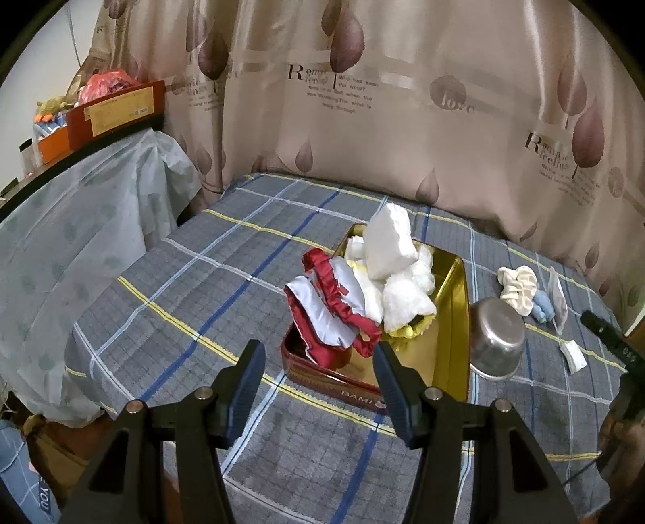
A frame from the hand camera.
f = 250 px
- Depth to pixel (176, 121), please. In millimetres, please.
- 603 mm
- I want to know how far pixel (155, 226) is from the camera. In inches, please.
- 27.9 in
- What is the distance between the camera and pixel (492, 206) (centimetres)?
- 42.9 cm
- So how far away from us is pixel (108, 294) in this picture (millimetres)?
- 273 mm
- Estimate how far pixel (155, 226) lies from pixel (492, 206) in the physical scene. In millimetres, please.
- 987 mm
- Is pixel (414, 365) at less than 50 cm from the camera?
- yes
